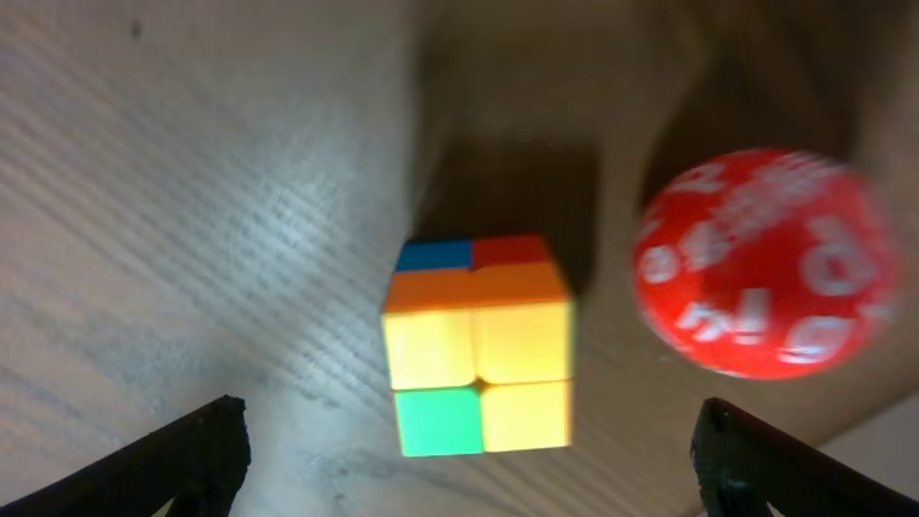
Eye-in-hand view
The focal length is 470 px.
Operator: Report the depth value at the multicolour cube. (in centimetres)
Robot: Roughly 12.1 centimetres.
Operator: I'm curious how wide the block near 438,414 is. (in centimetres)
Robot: Roughly 2.3 centimetres.
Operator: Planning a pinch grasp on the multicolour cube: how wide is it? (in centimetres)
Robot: Roughly 4.9 centimetres.
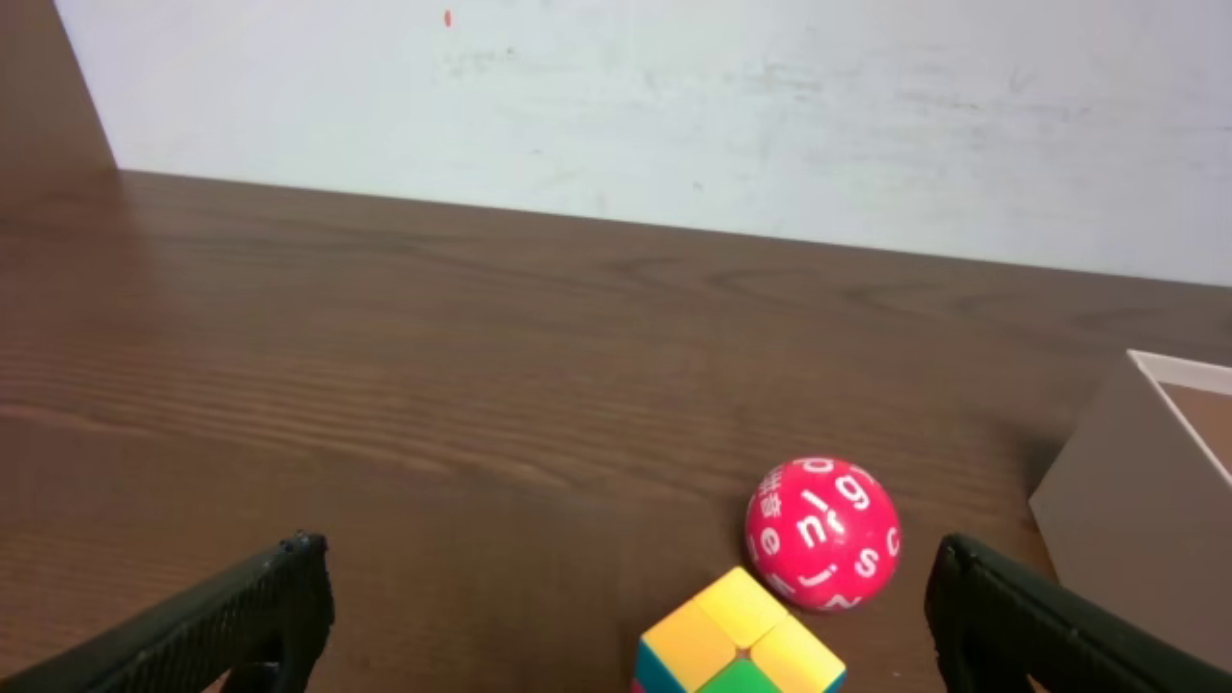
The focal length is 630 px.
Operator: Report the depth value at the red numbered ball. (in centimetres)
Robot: Roughly 24.6 centimetres.
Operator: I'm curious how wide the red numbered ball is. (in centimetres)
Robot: Roughly 6.0 centimetres.
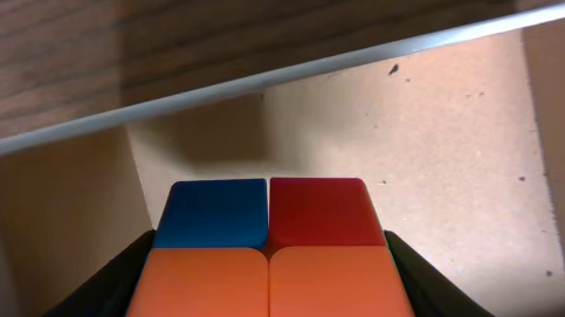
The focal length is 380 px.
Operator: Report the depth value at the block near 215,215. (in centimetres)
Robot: Roughly 8.3 centimetres.
